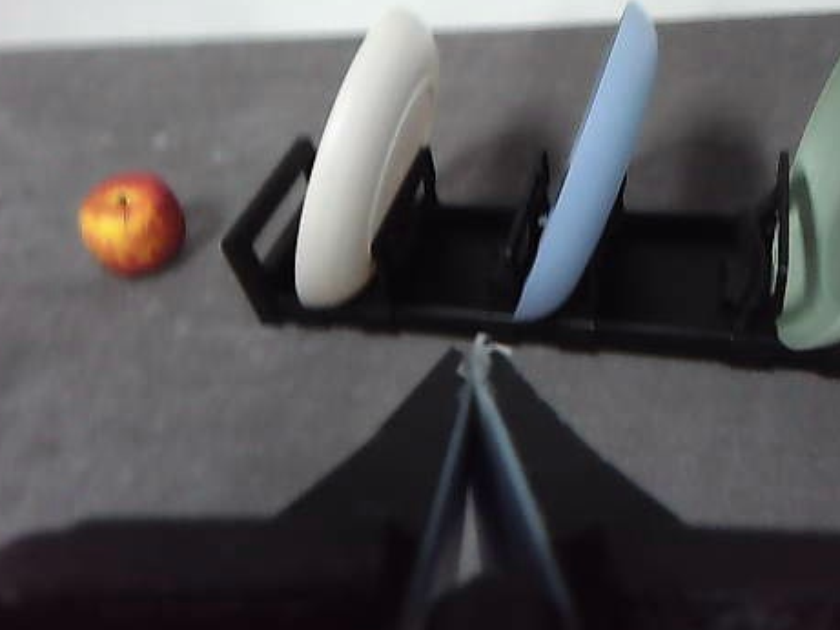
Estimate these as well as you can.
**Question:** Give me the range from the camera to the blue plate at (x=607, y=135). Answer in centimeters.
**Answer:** 38.4 cm.

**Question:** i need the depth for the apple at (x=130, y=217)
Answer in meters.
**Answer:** 0.587 m.

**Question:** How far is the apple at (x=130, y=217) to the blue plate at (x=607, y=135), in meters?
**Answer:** 0.372 m.

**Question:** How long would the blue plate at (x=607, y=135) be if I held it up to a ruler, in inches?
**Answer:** 6.6 in.

